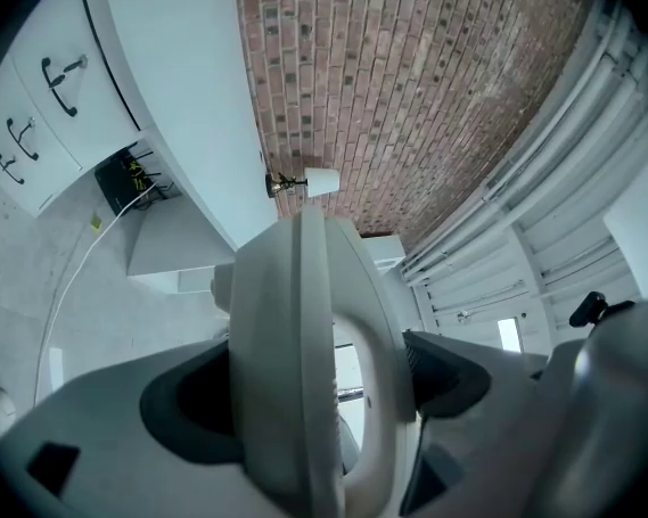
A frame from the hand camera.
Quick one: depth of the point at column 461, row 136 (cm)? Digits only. 74
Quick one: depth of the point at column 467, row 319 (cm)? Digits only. 152
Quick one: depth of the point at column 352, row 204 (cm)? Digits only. 126
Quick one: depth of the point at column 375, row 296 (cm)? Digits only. 8
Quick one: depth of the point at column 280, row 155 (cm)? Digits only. 79
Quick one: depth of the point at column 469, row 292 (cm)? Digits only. 183
